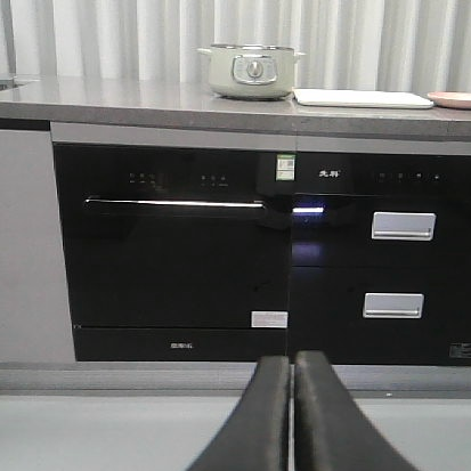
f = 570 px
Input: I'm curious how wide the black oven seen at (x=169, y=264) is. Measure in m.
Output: 0.567 m.
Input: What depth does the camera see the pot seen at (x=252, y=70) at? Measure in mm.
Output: 1574 mm.
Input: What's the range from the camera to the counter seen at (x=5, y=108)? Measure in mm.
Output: 1309 mm.
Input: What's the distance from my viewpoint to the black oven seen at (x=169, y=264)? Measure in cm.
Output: 146.9 cm.
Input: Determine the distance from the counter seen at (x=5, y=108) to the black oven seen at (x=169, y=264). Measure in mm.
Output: 520 mm.
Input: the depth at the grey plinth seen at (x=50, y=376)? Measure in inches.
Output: 62.6 in.
